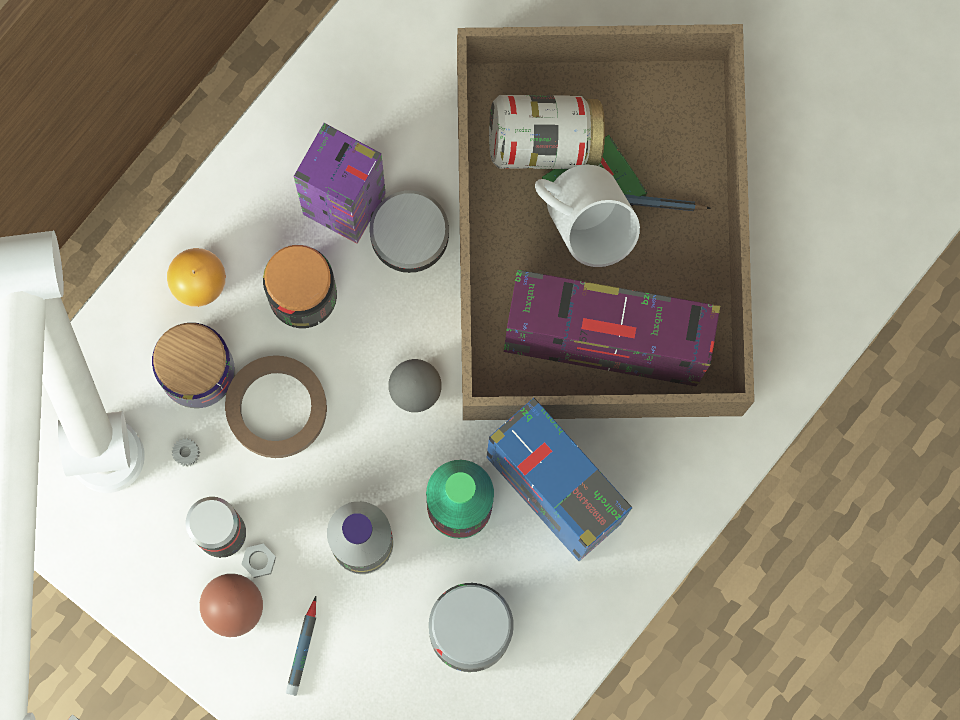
Q1. Camera-to-ball located at (231, 605) range (feet)?
A1. Roughly 9.7ft from the viewpoint.

Q2. Please report the distance between the lens and the can located at (409, 231). I need it in feet.
A2. 10.0ft or so.

Q3. Is the jar located at (193, 365) out past 20ft from the camera?
A3. No.

Q4. What's the length of the vector from the jar located at (193, 365) to the marker located at (302, 650) (feet)?
A4. My estimate is 1.1ft.

Q5. From the camera, how far is the marker located at (302, 650) (feet)?
A5. The depth is 9.9ft.

Q6. I'd like to know the distance between the can located at (409, 231) and the ball located at (231, 605). I need it in feet.
A6. I get 1.4ft.

Q7. How far back from the lens is the spot at pixel (469, 168) (feet)?
A7. I'd estimate 10.2ft.

Q8. Judge whether the spot at pixel (564, 71) lies more than 4.7ft away from the camera.
A8. Yes.

